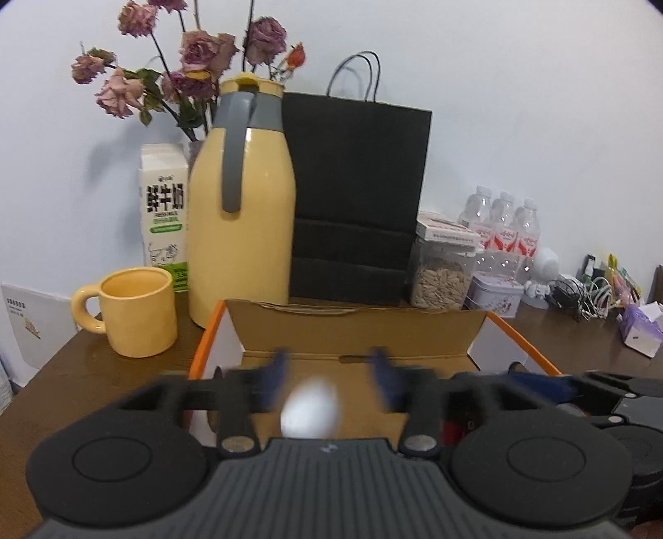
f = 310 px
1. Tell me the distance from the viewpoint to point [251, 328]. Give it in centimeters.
The depth is 32.2 centimeters.
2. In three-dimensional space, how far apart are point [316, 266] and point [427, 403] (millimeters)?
The distance is about 423 millimeters.
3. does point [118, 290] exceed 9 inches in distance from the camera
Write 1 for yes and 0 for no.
1
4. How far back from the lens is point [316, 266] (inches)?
19.5 inches.
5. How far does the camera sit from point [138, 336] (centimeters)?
Around 28.4 centimeters.
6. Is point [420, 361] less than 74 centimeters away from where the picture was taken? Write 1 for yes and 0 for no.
1
